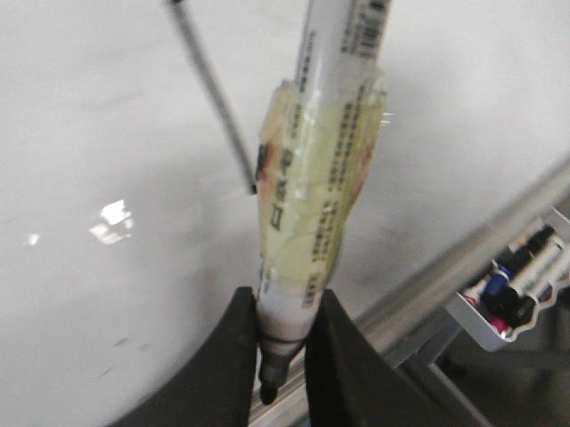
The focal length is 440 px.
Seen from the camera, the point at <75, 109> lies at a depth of 12cm.
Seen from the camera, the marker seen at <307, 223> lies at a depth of 9cm.
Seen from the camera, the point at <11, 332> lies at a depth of 12cm.
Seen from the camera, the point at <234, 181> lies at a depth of 15cm.
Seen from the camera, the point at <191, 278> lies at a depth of 15cm.
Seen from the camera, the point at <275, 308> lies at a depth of 10cm.
